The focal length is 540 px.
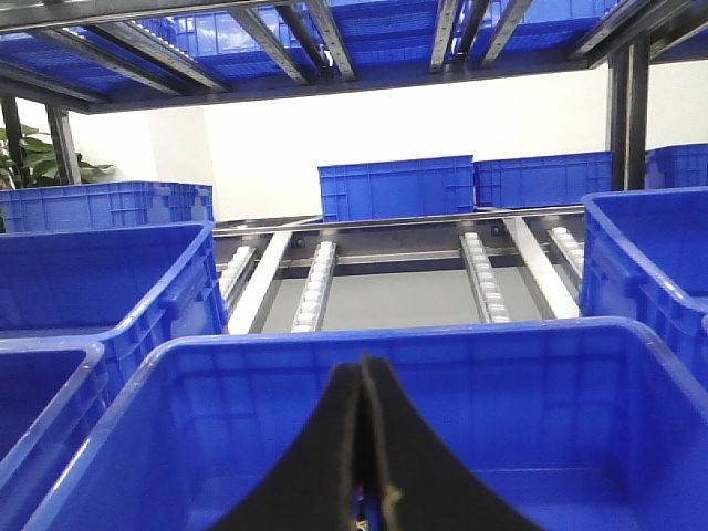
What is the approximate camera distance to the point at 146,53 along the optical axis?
4.999 ft

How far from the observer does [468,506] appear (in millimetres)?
65

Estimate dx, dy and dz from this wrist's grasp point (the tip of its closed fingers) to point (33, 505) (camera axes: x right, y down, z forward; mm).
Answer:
(-228, 144, 265)

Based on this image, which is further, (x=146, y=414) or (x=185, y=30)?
(x=185, y=30)

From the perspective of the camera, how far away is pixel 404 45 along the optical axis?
162.3 centimetres

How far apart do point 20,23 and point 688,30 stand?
1589mm

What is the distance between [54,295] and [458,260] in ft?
2.342

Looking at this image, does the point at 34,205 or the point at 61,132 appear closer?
the point at 34,205

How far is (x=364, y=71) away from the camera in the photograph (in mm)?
1844

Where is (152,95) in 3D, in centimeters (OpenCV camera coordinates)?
(-74.8, -57.4, 198.0)

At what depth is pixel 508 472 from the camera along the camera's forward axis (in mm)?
512

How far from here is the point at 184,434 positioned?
50.5 cm

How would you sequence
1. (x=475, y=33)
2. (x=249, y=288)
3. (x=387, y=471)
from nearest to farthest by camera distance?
(x=387, y=471), (x=249, y=288), (x=475, y=33)

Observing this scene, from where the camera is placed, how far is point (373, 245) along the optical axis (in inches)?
43.72

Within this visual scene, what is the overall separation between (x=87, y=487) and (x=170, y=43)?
1.424 m

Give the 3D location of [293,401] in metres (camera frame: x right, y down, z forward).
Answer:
(-0.060, 0.136, 0.500)

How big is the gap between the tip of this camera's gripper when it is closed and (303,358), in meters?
0.373

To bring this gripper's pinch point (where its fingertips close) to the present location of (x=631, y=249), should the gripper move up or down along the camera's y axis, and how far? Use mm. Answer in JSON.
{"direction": "up", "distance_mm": 37}

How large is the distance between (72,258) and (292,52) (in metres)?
1.037

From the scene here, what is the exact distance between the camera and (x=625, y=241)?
0.591 metres

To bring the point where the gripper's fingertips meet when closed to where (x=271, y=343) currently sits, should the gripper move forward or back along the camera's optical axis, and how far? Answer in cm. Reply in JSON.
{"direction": "forward", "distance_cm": 36.2}

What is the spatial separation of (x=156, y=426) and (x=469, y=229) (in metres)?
0.762

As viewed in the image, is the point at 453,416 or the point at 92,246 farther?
the point at 92,246

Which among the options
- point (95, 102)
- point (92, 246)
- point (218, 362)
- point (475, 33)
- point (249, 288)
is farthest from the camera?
point (95, 102)

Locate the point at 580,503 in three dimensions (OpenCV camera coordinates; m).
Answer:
(0.193, 0.217, 0.475)

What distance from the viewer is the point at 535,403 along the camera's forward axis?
1.586 feet

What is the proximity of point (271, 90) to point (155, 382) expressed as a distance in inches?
63.28
